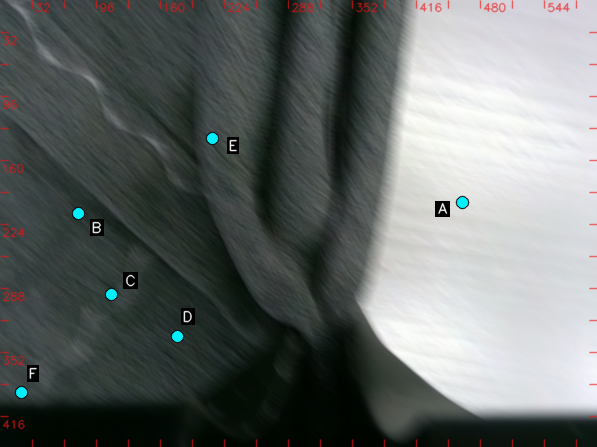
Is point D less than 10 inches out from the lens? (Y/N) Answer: Y
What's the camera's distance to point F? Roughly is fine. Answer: 6 inches
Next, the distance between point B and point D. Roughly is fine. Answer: 2 inches
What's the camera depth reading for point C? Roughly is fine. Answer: 6 inches
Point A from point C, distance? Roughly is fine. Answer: 4 inches
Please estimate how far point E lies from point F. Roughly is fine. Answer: 4 inches
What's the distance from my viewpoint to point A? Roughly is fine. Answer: 6 inches
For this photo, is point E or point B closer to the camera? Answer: point E
